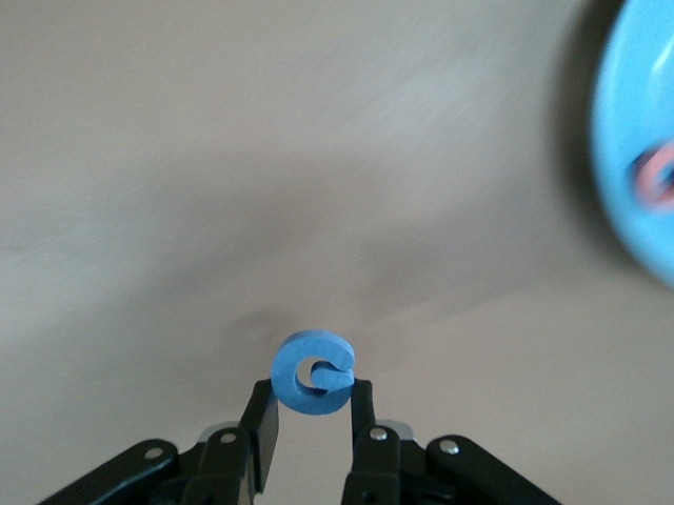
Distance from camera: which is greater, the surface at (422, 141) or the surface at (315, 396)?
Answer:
The surface at (422, 141)
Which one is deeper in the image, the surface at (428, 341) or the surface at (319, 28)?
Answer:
The surface at (428, 341)
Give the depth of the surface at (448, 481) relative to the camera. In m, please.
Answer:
0.100 metres
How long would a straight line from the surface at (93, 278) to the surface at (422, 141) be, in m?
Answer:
0.184 metres
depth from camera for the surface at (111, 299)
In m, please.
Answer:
0.216 metres
